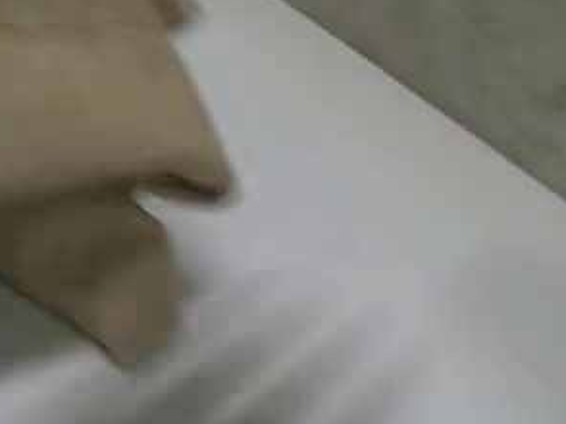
> Could you check which is nearer to the camera, the point at (447, 157) or the point at (74, 293)? Answer in JSON.
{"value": "point at (74, 293)"}
> what is distance of the point at (226, 263) to the camera
I need it in inches. Answer in JSON.
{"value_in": 13.9}
> What's the depth of the point at (270, 12) in this frame (inches)? Answer in JSON.
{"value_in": 28.4}
> Looking at this photo, is the point at (341, 108) or the point at (499, 141) farther from where the picture was taken? Answer in JSON.
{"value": "point at (499, 141)"}
> Distance between the point at (226, 263) and the point at (499, 141) please
I need it in inches. Answer in JSON.
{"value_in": 17.2}
> the depth at the point at (486, 83) (inches)? Answer in JSON.
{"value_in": 28.0}
> How much distance lies between the point at (341, 108) and the point at (270, 12), point to point (inches)? Answer in JSON.
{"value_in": 6.9}
